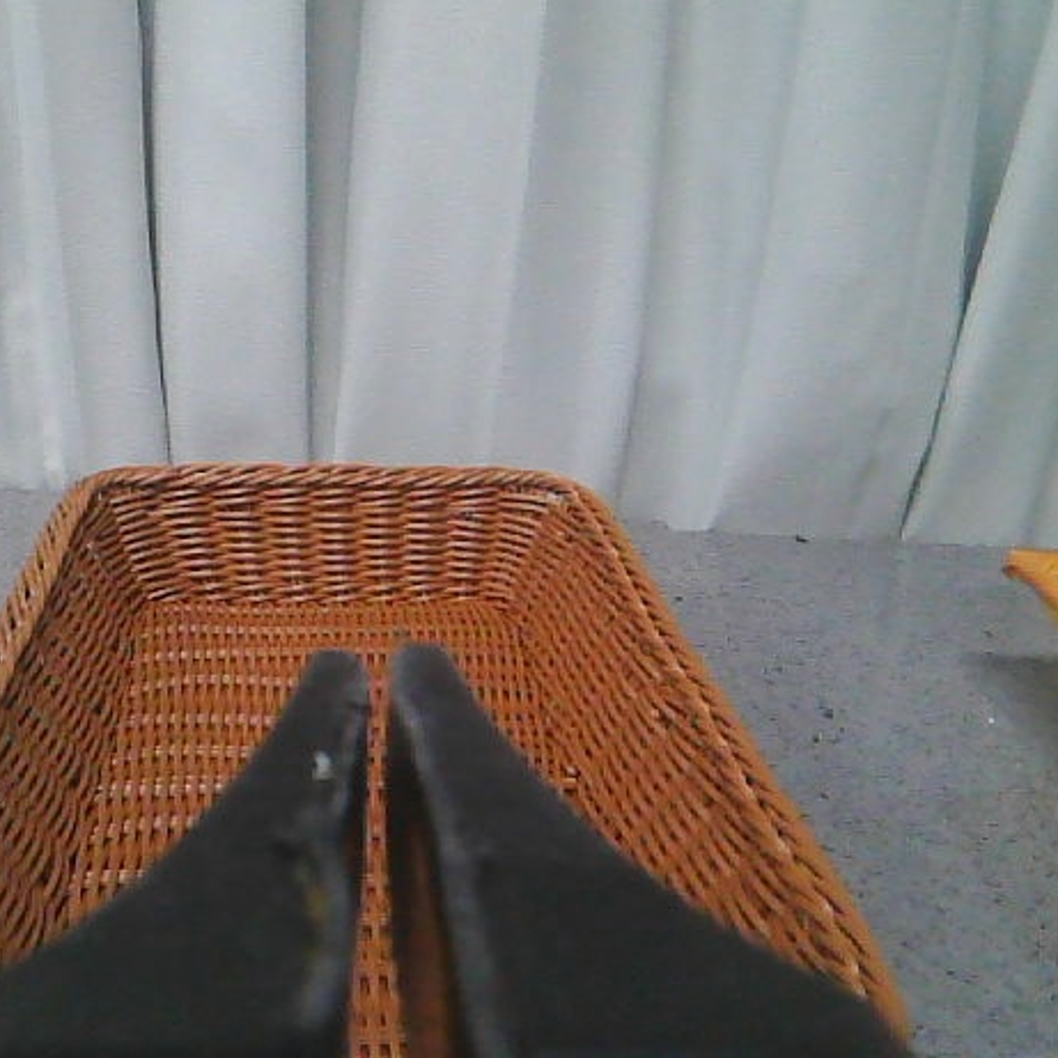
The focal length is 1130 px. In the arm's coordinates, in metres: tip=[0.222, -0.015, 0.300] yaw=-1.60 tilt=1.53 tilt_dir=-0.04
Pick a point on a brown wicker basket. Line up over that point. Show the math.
Brown wicker basket: at (99, 623)
Going straight down, the gripper lands: below the picture
Error right in the picture ≈ -0.089 m
Error up in the picture ≈ 0.304 m
Picture right, in the arm's axes = (cos(yaw), sin(yaw)) = (cos(-1.60), sin(-1.60)) = (-0.029, -1.000)
Picture up, in the arm's axes = (-sin(yaw), cos(yaw)) = (1.000, -0.029)
Move = error right × picture right + error up × picture up = -0.089 × (-0.029, -1.000) + 0.304 × (1.000, -0.029) = (0.307, 0.080) m
Goal = tip + move = (0.222, -0.015) + (0.307, 0.080) = (0.529, 0.065) m
Distance to move = √(0.307² + 0.080²) = 0.317 m
Lined up already (within 0.02 m)? 0.317 ≥ 0.02, so no
